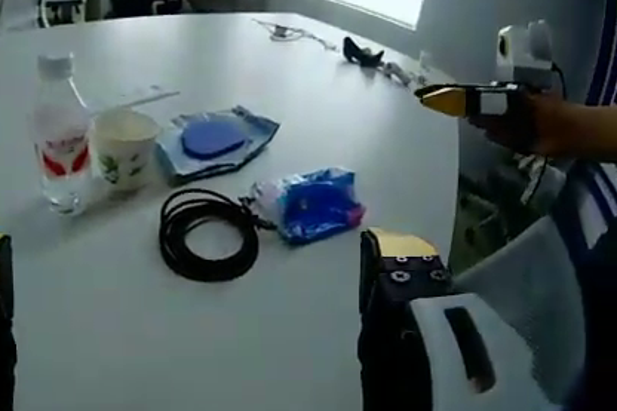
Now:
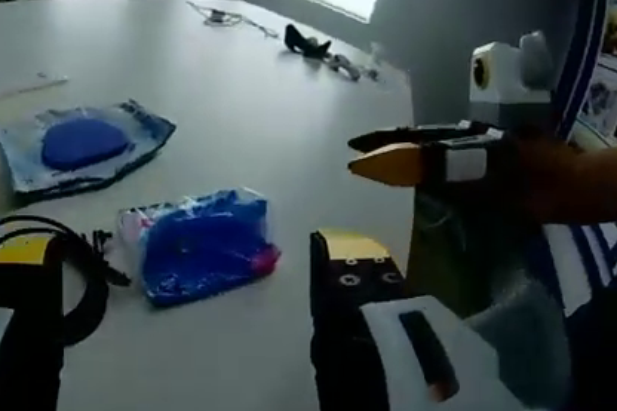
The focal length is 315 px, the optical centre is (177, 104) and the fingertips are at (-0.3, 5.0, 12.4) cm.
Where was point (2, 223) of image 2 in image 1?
[176, 195]
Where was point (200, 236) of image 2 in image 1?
[313, 198]
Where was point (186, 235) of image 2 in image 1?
[305, 196]
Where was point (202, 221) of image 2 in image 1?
[314, 187]
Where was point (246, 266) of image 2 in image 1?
[344, 218]
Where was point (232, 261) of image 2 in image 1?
[334, 215]
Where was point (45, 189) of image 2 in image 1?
[197, 171]
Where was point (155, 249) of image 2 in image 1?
[288, 205]
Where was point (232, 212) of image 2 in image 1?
[332, 182]
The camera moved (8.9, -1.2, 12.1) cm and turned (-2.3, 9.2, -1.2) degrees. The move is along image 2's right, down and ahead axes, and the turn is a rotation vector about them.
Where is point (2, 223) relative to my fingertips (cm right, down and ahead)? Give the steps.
In image 1: (176, 195)
Lens distortion: too large to triangulate
Depth ≈ 21.9 cm
Right of the camera ≈ -14.6 cm
Down from the camera ≈ 9.9 cm
From the fingertips = (right, down, depth) - fingertips = (-14.6, 9.9, 21.9) - (-0.3, 5.0, 12.4) = (-14.3, 4.9, 9.5) cm
If I closed now, would that point be between the fingertips? no
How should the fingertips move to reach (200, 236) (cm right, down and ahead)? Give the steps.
In image 1: (313, 198)
Lens distortion: too large to triangulate
Depth ≈ 26.6 cm
Right of the camera ≈ 2.1 cm
Down from the camera ≈ 11.9 cm
From the fingertips = (right, down, depth) - fingertips = (2.1, 11.9, 26.6) - (-0.3, 5.0, 12.4) = (2.4, 6.9, 14.2) cm
If I closed now, would that point be between the fingertips? no
